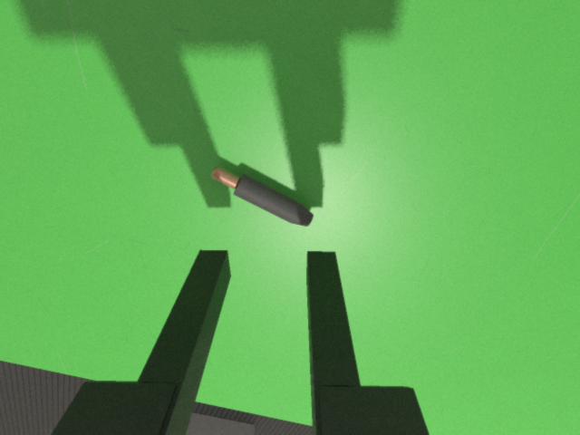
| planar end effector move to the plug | 0.2 centimeters left, 1.9 centimeters up |
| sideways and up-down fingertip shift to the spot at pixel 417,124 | 5.6 centimeters right, 4.5 centimeters up |
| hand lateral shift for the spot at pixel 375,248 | 4.9 centimeters right |
